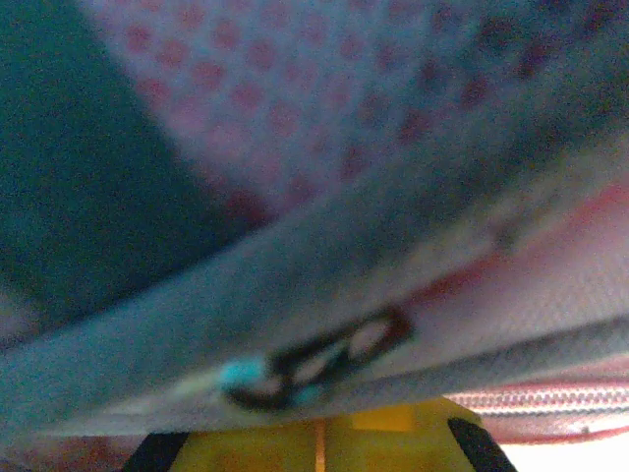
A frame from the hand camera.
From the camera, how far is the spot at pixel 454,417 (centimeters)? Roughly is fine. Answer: Depth: 6 centimeters.
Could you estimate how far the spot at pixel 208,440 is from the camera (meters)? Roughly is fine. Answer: Looks like 0.06 meters.
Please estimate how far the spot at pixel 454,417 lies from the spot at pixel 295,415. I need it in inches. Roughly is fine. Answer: Approximately 1 inch.
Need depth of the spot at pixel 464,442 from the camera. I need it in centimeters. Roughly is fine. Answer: Depth: 6 centimeters.
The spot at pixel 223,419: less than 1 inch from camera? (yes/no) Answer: No.
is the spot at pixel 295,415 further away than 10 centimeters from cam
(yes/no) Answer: No.
